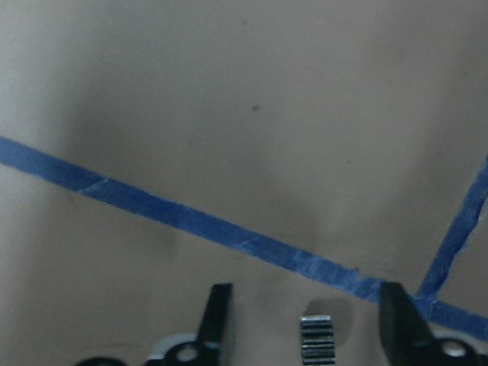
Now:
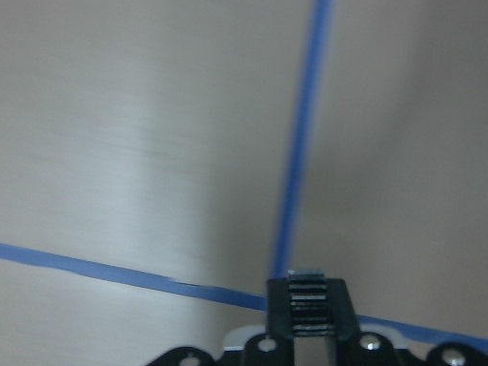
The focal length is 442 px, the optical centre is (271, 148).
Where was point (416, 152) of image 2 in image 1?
out of view
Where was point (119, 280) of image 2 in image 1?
out of view
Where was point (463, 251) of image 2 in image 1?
[165, 51]
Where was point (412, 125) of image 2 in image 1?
out of view
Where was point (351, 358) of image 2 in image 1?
on the gripper
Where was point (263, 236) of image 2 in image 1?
out of view
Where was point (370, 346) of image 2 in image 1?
on the gripper
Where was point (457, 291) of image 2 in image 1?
[149, 119]
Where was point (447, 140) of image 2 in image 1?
out of view
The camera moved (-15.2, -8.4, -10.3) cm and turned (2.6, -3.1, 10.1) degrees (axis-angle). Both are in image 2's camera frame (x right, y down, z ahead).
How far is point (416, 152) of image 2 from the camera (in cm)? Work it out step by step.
In image 1: out of view, so can't triangulate
Estimated depth ≈ 26.0 cm
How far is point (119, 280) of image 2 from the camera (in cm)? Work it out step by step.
In image 1: out of view, so can't triangulate
Estimated depth ≈ 27.4 cm
